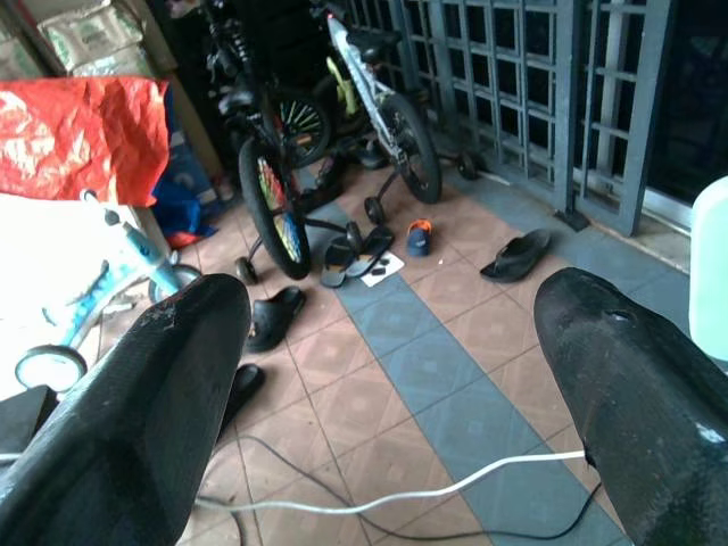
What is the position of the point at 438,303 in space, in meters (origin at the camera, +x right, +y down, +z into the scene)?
(0.181, 0.070, 1.162)

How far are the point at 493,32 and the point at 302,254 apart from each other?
0.80 meters

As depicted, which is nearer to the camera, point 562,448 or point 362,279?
point 562,448

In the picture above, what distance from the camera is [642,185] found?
103.3 cm

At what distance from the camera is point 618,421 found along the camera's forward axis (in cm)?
7.1

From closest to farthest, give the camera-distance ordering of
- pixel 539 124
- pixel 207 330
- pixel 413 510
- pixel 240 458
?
pixel 207 330
pixel 413 510
pixel 240 458
pixel 539 124

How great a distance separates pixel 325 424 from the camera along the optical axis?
1001 mm

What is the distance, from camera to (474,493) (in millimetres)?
825

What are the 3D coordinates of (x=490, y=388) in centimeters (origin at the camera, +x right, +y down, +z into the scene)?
(25.9, 23.6, 95.9)

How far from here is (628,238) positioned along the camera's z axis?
1.14m

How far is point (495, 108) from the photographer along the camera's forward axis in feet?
4.43

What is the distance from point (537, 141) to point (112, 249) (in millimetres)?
1222

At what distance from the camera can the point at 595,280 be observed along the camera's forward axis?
0.307ft

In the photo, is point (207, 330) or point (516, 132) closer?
point (207, 330)

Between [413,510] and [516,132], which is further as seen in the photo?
[516,132]

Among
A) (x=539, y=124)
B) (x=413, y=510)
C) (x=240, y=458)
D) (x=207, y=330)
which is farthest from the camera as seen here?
(x=539, y=124)

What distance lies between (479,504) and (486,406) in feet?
0.63

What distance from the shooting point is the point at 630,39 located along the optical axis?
944 millimetres

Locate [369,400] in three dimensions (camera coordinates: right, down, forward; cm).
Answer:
(0.5, 27.7, 101.7)

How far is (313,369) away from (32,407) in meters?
0.57

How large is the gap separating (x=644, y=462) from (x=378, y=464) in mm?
913

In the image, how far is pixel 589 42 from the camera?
1.02 metres

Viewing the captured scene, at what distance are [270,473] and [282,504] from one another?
7.7 cm
